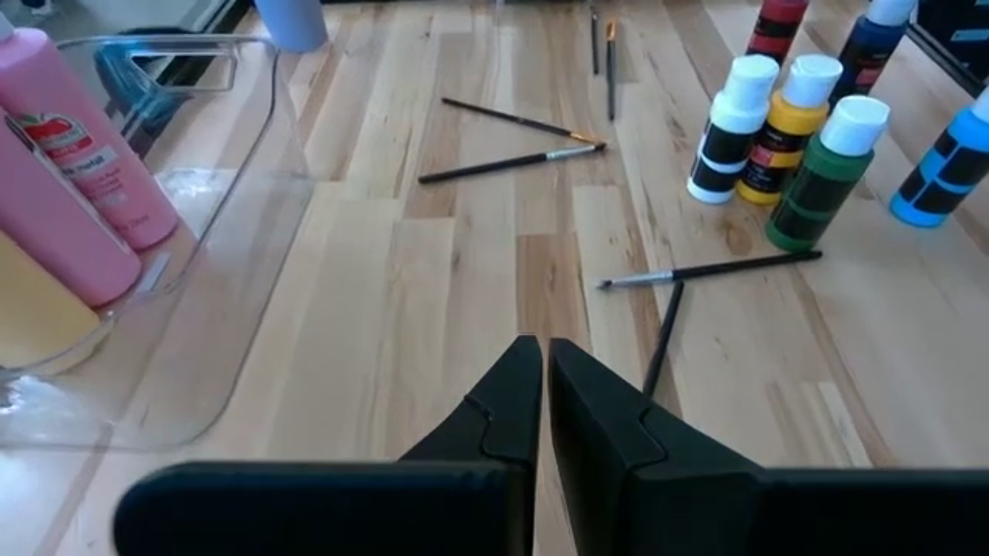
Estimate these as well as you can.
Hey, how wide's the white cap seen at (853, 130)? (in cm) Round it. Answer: 3
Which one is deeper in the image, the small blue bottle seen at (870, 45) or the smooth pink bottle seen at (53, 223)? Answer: small blue bottle
